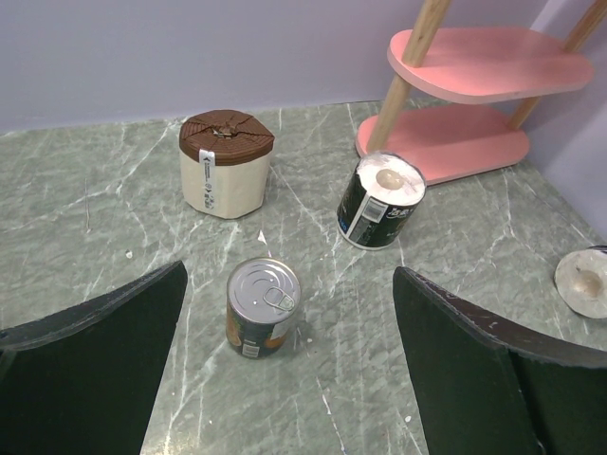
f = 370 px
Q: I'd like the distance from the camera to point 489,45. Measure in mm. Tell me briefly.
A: The range from the camera to point 489,45 is 608 mm.
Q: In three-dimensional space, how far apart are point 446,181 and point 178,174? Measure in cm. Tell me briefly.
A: Point 446,181 and point 178,174 sit about 47.0 cm from each other.
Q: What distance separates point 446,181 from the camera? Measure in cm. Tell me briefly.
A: Measured from the camera, point 446,181 is 68.2 cm away.
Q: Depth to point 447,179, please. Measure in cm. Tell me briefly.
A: The distance between the lens and point 447,179 is 66.2 cm.
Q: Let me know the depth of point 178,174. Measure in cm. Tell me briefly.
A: From the viewpoint of this photo, point 178,174 is 57.8 cm away.
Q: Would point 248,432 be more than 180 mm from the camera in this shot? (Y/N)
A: Y
